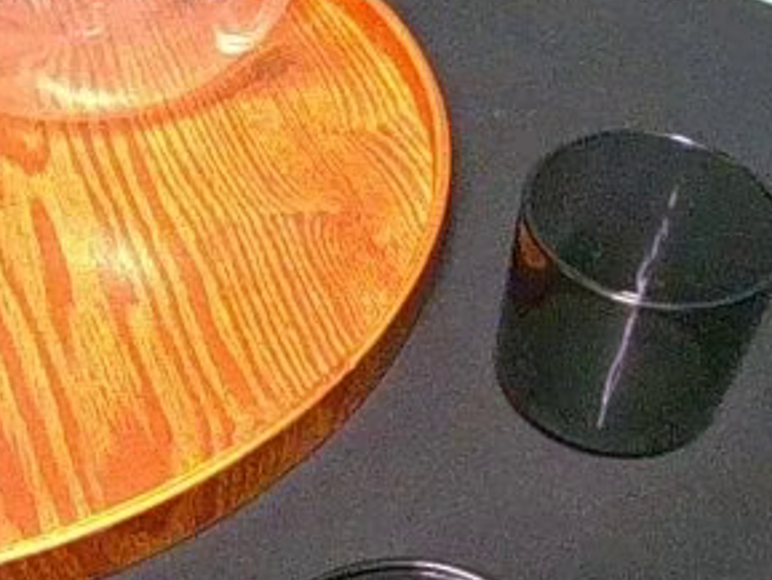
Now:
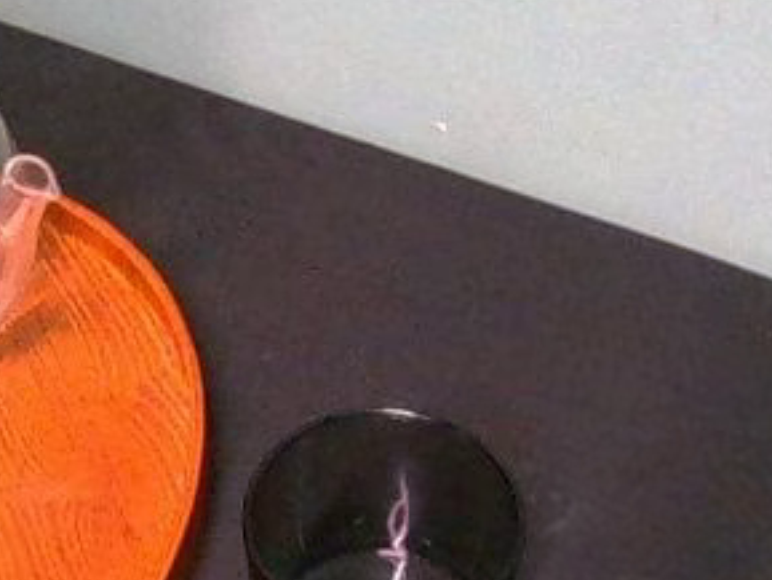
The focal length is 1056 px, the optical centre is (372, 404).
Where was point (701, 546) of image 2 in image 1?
out of view
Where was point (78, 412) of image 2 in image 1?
[320, 142]
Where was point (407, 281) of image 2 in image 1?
[635, 63]
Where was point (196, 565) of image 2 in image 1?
[433, 282]
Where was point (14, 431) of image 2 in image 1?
[260, 152]
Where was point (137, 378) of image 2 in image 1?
[375, 118]
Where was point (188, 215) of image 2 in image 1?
out of view
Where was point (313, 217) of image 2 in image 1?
out of view
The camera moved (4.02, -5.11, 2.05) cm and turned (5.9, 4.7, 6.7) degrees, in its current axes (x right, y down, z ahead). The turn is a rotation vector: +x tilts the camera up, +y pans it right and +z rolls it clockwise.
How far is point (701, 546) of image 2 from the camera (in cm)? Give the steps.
In image 1: out of view, so can't triangulate
Estimated depth ≈ 31.0 cm
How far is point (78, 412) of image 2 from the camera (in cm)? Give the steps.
In image 1: (320, 142)
Lens distortion: small
Corrected for the turn = (320, 142) rotated by (-5.9, -4.7, -6.7) degrees = (211, 266)
Disparity in y = 266 - 412 = -146 px
Pixels from centre = 266 - 404 = -138 px
Depth = (focal length · move down - pixels from centre · move ahead) / disparity = (1056 · (-5.11) - (-138) · 2.05) / (-146) = (-5396.16 - (-282.9)) / (-146) = -5113.26 / (-146) = 35.0 cm
